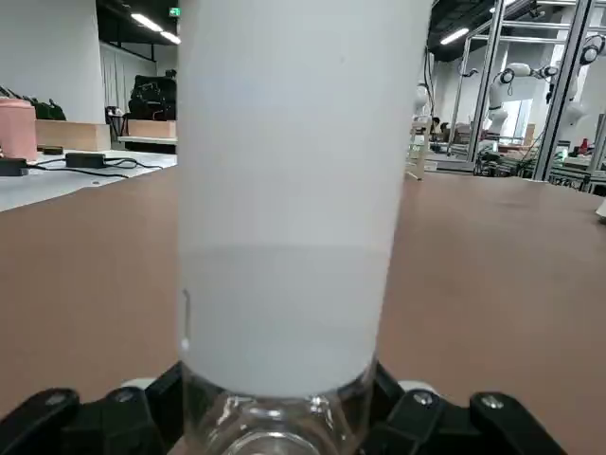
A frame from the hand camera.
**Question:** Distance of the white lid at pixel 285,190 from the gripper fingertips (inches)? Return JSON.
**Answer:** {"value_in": 3.8}

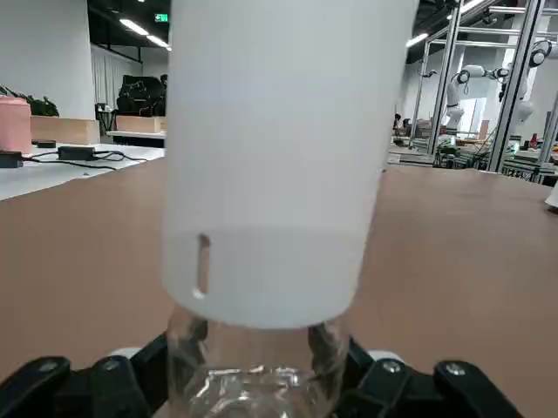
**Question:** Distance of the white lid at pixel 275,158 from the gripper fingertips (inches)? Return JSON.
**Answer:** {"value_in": 3.9}

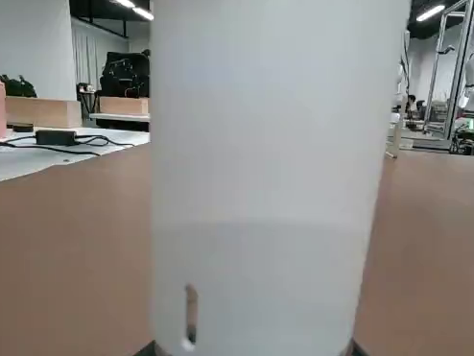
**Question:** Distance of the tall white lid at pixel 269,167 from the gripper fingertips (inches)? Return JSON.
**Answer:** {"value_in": 3.8}

